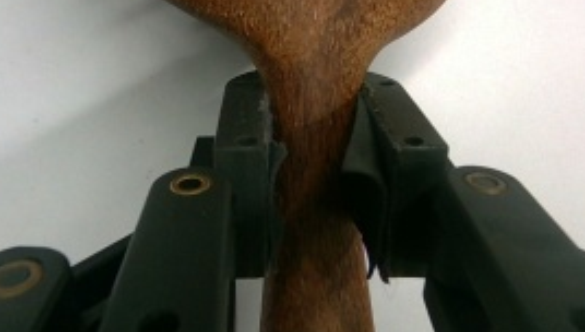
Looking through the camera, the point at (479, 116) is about 145 mm away.
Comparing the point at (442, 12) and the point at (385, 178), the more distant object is the point at (442, 12).
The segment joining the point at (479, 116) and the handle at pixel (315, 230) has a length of 80 mm.
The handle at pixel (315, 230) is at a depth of 90 mm.
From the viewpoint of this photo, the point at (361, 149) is 87 mm away.
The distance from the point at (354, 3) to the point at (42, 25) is 75 mm.
